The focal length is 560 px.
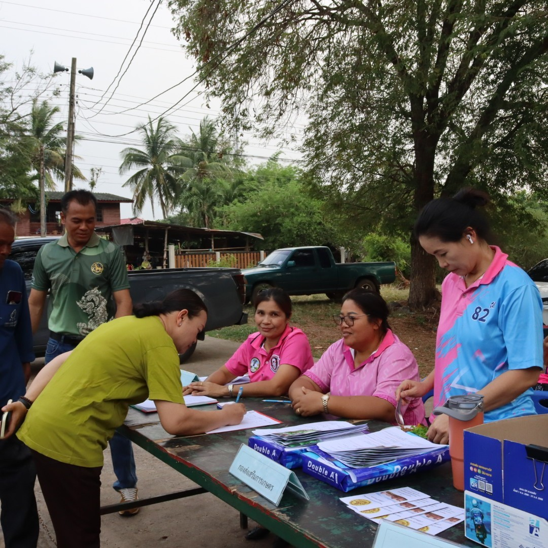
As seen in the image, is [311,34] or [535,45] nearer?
[535,45]

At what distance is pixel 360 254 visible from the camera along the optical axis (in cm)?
2862

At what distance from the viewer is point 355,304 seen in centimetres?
285

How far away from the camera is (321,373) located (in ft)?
9.89

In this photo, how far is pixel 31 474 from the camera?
2.59 m

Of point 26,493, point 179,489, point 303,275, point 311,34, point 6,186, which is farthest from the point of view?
point 6,186

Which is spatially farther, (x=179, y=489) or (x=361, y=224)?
(x=361, y=224)

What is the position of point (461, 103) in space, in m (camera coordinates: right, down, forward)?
(3.05, -2.76, 9.06)

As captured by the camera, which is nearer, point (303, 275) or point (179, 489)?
point (179, 489)

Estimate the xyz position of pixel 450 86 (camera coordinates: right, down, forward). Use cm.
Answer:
(310, -330, 983)

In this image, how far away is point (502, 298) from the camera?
1953 millimetres

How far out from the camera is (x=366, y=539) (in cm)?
133

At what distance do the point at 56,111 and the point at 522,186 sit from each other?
3303 cm

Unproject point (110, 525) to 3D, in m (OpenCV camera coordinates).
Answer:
(-1.00, 1.54, 3.41)

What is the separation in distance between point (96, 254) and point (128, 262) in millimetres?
21901

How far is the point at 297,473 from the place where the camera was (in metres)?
1.81

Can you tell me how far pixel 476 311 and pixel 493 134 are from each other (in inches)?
312

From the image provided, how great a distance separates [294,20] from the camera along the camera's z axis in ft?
34.2

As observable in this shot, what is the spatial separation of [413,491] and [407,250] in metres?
26.9

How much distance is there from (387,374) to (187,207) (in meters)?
35.2

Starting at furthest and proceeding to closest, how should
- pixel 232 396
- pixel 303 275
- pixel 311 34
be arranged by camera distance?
pixel 303 275 > pixel 311 34 > pixel 232 396

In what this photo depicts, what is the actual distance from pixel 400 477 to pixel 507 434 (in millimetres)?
492

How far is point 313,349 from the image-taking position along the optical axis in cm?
956
